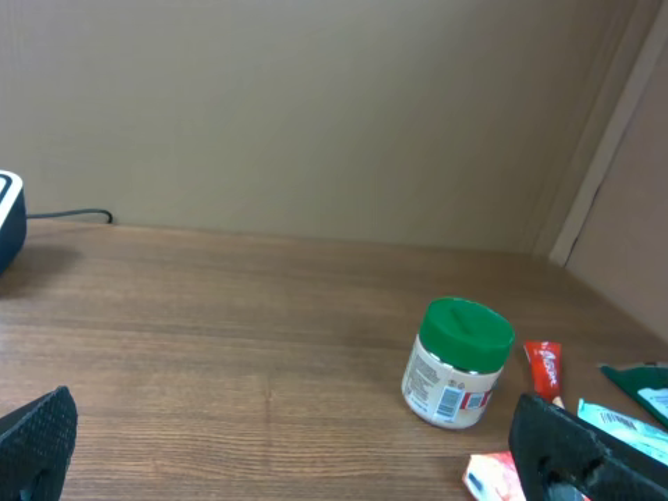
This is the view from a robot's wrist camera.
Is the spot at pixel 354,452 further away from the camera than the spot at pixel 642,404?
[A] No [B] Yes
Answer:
[A]
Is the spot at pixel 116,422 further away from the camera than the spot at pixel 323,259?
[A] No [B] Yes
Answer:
[A]
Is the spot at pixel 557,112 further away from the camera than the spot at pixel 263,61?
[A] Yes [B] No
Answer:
[A]
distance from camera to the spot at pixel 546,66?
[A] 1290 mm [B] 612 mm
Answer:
[B]
